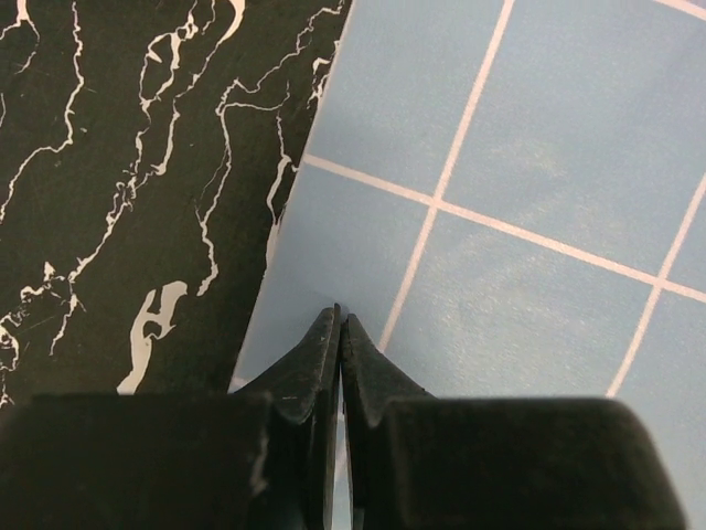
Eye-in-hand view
depth to pixel x=457, y=331 (centimeters) ... 15.3
depth to pixel x=531, y=327 (centimeters) ... 15.1
depth to pixel x=547, y=322 (centimeters) ... 15.1
depth to pixel x=34, y=236 (centimeters) ... 15.2
depth to pixel x=136, y=91 (centimeters) ... 14.4
depth to pixel x=387, y=307 (centimeters) ... 15.3
lens-to-pixel x=170, y=298 distance (centimeters) ... 15.3
estimated 3D distance, pixel x=457, y=331 to pixel x=170, y=298 (centimeters) ... 10.2
